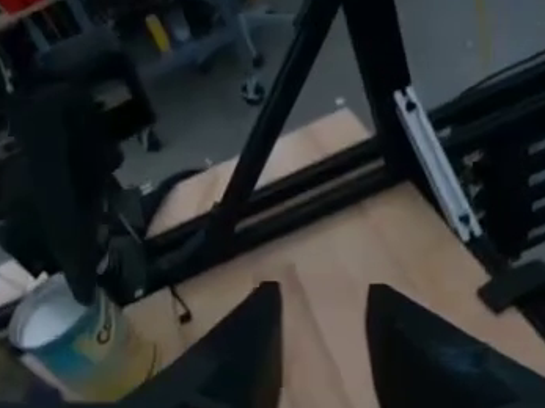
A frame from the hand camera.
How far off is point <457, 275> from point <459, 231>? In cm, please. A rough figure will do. The distance is about 5 centimetres.
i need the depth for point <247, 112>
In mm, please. 2720 millimetres or so.
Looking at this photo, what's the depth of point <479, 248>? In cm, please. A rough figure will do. About 46 centimetres from the camera.
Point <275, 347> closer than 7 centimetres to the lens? No
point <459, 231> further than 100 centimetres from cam No
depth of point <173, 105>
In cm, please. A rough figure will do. Estimated at 309 centimetres.
